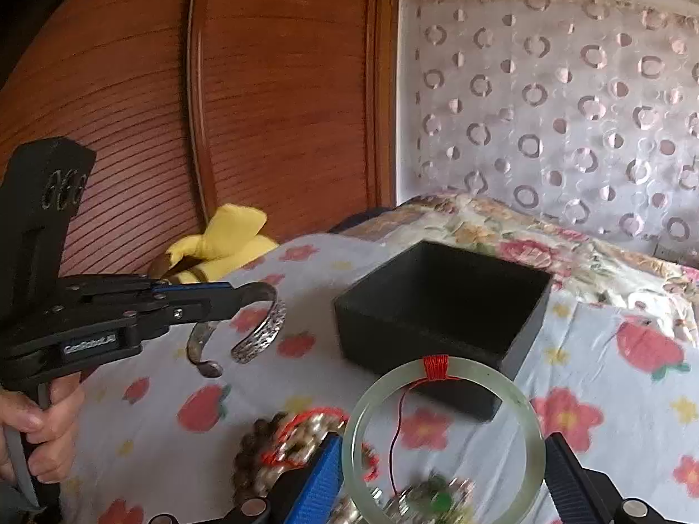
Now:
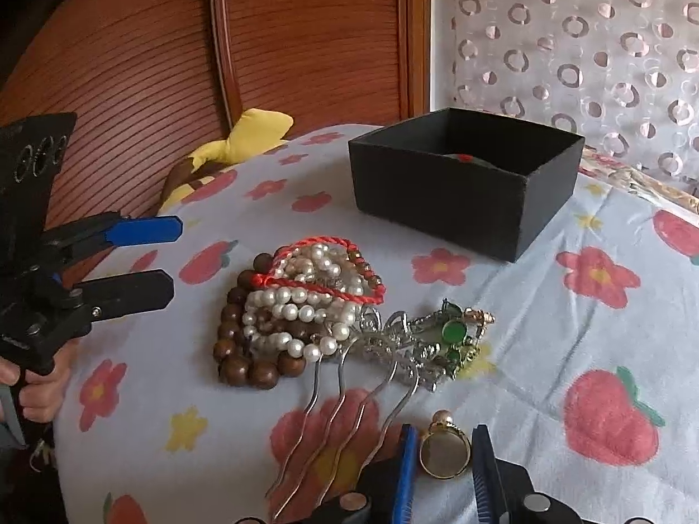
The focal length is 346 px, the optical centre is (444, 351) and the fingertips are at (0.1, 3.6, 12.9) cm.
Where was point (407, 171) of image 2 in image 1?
[388, 338]
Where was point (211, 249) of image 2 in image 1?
[206, 391]
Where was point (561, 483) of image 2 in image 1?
out of view
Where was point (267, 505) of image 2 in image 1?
out of view
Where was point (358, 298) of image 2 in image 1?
[358, 477]
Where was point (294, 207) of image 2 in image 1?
[281, 350]
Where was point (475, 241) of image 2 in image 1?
[454, 402]
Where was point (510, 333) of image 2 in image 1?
[489, 495]
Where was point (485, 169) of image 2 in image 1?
[463, 350]
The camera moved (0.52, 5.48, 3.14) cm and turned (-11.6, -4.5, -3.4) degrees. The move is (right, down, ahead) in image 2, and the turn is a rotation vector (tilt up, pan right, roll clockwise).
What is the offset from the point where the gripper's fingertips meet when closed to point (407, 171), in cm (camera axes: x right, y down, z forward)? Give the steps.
Same point in image 1: (388, 338)
Lens distortion: too large to triangulate
Estimated depth ≈ 18.9 cm
Right of the camera ≈ -2.3 cm
Down from the camera ≈ -11.0 cm
From the fingertips = (right, down, depth) − fingertips = (-2.3, -11.0, 18.9) − (0.1, 3.6, 12.9) = (-2.4, -14.6, 6.0) cm
Between the fingers? no
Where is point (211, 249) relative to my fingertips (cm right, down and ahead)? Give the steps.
Same point in image 1: (206, 391)
Lens distortion: too large to triangulate
Estimated depth ≈ 22.1 cm
Right of the camera ≈ -18.6 cm
Down from the camera ≈ -8.2 cm
From the fingertips = (right, down, depth) − fingertips = (-18.6, -8.2, 22.1) − (0.1, 3.6, 12.9) = (-18.7, -11.8, 9.2) cm
Between the fingers? no
